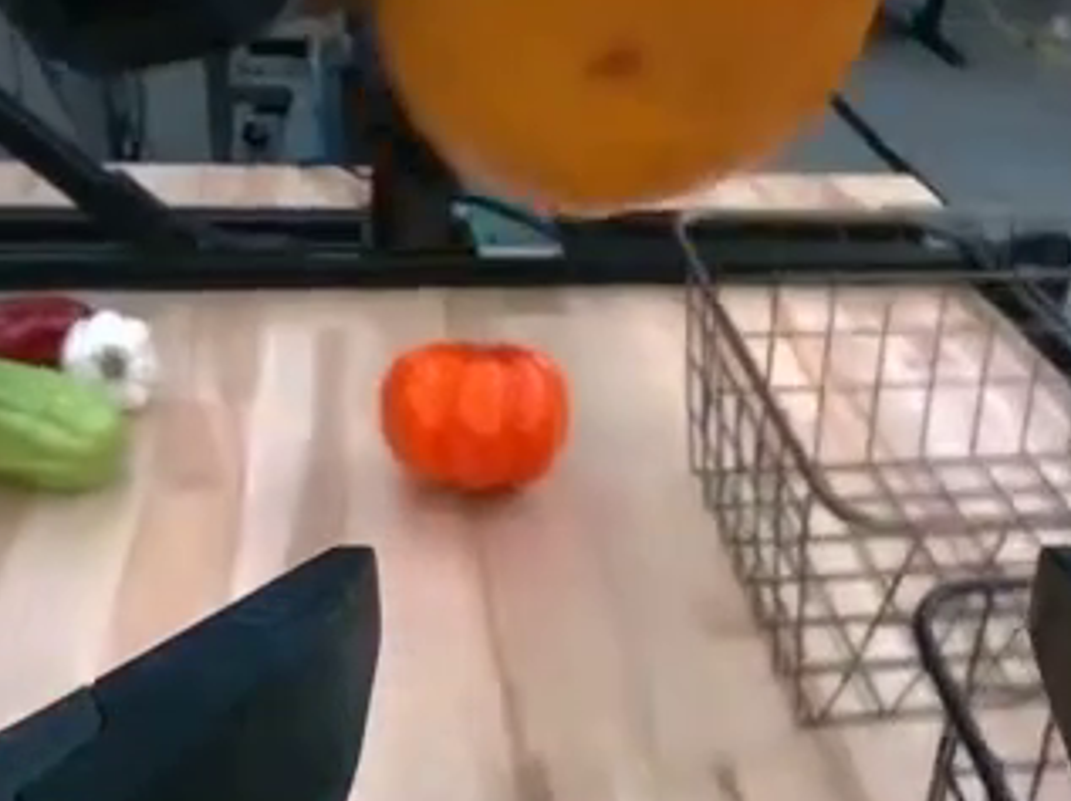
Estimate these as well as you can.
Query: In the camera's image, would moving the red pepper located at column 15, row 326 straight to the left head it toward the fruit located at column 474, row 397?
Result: no
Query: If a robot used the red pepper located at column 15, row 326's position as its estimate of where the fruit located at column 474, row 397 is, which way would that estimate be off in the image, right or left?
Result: left
